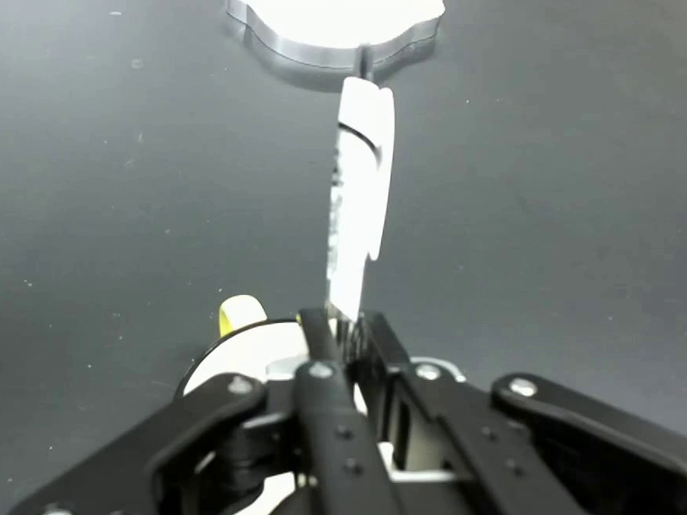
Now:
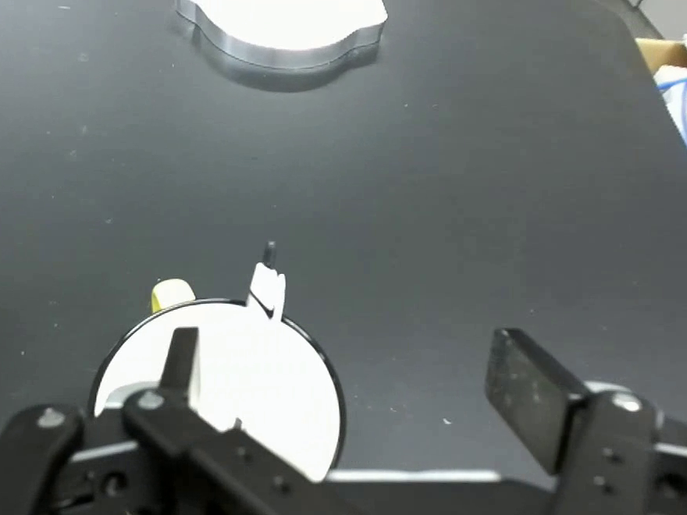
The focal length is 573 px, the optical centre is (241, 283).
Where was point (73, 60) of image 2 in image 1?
[126, 67]
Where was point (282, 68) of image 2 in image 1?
[335, 67]
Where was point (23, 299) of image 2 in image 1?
[89, 312]
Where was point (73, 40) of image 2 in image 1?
[125, 47]
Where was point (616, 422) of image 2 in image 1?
on the gripper
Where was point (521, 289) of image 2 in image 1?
[597, 296]
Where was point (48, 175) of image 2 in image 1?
[107, 186]
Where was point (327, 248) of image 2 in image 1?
[390, 255]
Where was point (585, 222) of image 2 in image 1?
[664, 223]
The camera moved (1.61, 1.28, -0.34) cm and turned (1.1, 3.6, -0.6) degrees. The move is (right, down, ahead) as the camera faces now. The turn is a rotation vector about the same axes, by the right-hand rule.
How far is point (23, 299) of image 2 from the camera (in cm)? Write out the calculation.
Match in image 1: (89, 312)
Lens distortion: small
With the camera's turn undone = (89, 312) rotated by (-1.1, -3.6, 0.6) degrees = (49, 322)
Parallax in x = 49 - 23 = 26 px
Pixels from centre = 49 - 241 = -192 px
Depth = (focal length * move right - pixels from centre * move ahead) / parallax = (573 * 1.61 - (-192) * (-0.34)) / 26 = (922.53 - 65.28) / 26 = 857.25 / 26 = 33.0 cm
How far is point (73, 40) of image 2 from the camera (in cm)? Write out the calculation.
Match in image 1: (125, 47)
Lens distortion: small
With the camera's turn undone = (125, 47) rotated by (-1.1, -3.6, 0.6) degrees = (91, 55)
Parallax in x = 91 - 73 = 18 px
Pixels from centre = 91 - 241 = -150 px
Depth = (focal length * move right - pixels from centre * move ahead) / parallax = (573 * 1.61 - (-150) * (-0.34)) / 18 = (922.53 - 51) / 18 = 871.53 / 18 = 48.4 cm
